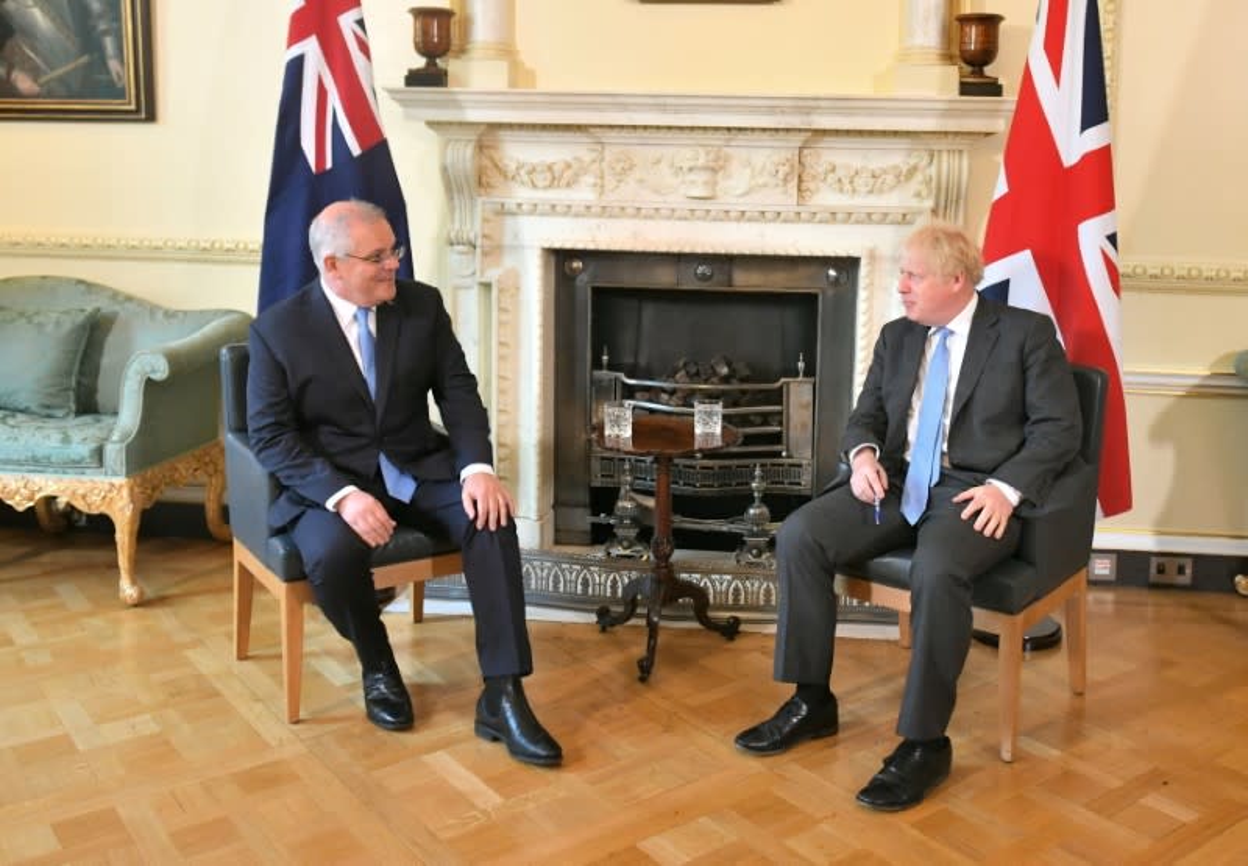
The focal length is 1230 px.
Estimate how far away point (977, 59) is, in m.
3.531
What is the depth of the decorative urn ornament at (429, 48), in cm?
368.6
